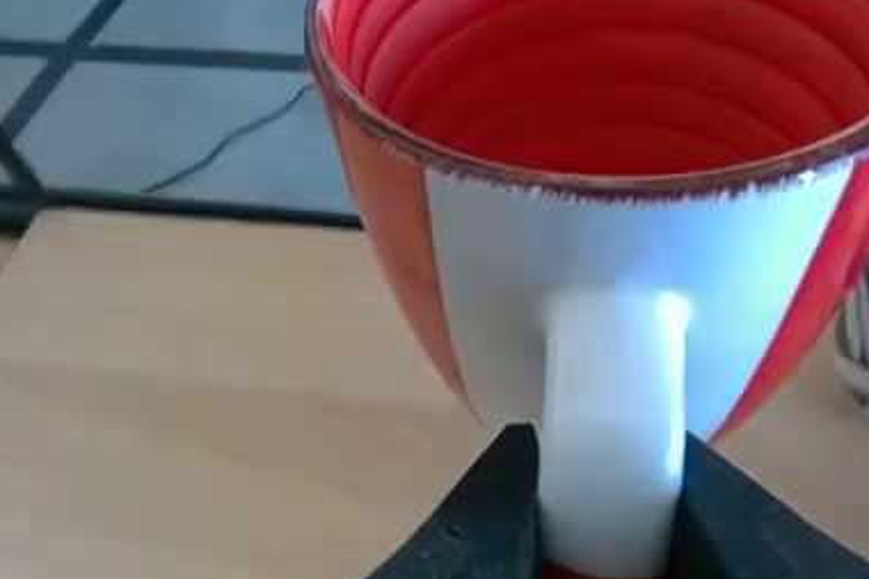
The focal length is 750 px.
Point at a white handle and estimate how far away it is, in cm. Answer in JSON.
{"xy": [609, 433], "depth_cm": 8.1}
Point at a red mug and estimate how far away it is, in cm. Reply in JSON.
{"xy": [634, 92], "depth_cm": 14.3}
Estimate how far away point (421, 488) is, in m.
0.226
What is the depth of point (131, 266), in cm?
28.1
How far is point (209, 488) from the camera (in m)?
0.229
